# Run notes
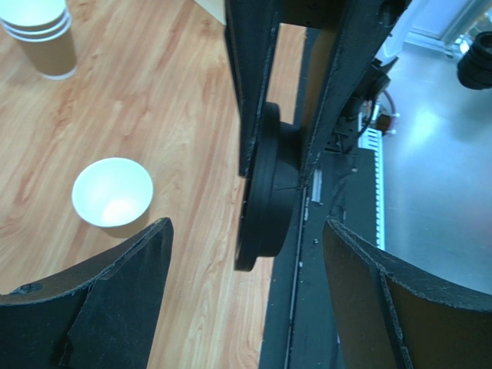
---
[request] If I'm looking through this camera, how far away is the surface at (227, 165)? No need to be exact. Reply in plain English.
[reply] I'd estimate 21 in.
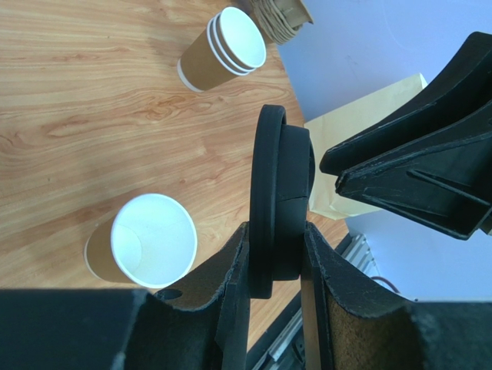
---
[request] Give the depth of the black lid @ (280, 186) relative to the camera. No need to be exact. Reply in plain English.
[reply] 5 in or so.
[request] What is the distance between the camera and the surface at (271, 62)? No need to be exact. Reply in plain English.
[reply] The camera is 29 in from the surface at (271, 62).
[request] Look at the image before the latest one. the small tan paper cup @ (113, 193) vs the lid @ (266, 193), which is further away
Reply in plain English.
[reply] The small tan paper cup, by depth.
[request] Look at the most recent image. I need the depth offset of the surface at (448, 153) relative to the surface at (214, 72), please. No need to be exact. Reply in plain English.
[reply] Something like -13 in.
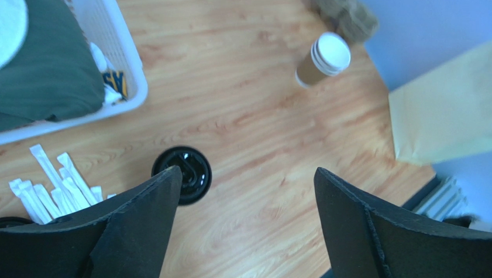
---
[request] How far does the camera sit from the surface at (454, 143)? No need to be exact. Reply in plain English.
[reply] Approximately 23 in.
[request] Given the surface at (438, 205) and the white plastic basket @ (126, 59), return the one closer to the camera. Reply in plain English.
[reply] the white plastic basket @ (126, 59)
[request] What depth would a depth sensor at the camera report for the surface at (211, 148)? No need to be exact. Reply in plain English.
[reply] The camera is 20 in from the surface at (211, 148).
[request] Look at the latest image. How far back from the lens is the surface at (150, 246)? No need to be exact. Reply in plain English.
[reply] Maybe 4 in.
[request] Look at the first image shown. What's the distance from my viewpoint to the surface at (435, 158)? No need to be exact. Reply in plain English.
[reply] About 24 in.
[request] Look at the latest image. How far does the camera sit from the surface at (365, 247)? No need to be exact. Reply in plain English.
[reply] Roughly 3 in from the viewpoint.
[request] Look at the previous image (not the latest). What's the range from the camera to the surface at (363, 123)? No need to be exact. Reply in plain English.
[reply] Depth: 26 in.
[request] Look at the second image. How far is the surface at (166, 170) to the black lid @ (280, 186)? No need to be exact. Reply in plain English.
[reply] ~14 in
